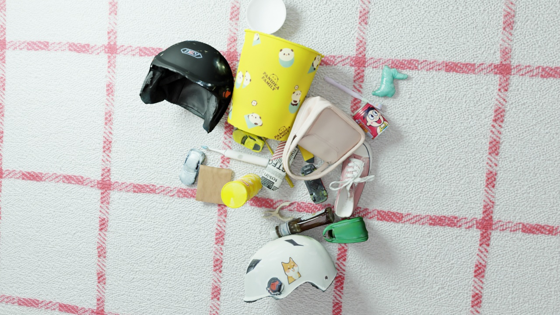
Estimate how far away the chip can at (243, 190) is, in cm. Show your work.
Opposite edges: (221, 199), (261, 182)
Physical size across the line of sight ~ 12.3 cm
Size in pixels = sqrt((261 - 221)**2 + (199 - 182)**2) = 43 px
Focal length ~ 400 px
Distance = focal length * physical size / size in pixels = 400 * 12.3 / 43 = 114.4 cm
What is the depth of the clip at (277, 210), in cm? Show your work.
Opposite edges: (262, 217), (293, 202)
Physical size across the line of sight ~ 10.3 cm
Size in pixels = sqrt((293 - 262)**2 + (217 - 202)**2) = 34 px
Distance = focal length * physical size / size in pixels = 400 * 10.3 / 34 = 121.2 cm
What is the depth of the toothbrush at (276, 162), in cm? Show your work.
Opposite edges: (263, 138), (292, 187)
Physical size across the line of sight ~ 17.4 cm
Size in pixels = sqrt((292 - 263)**2 + (187 - 138)**2) = 57 px
Distance = focal length * physical size / size in pixels = 400 * 17.4 / 57 = 122.1 cm
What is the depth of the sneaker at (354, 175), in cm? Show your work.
Opposite edges: (370, 148), (334, 211)
Physical size across the line of sight ~ 20.7 cm
Size in pixels = sqrt((370 - 334)**2 + (211 - 148)**2) = 73 px
Distance = focal length * physical size / size in pixels = 400 * 20.7 / 73 = 113.4 cm
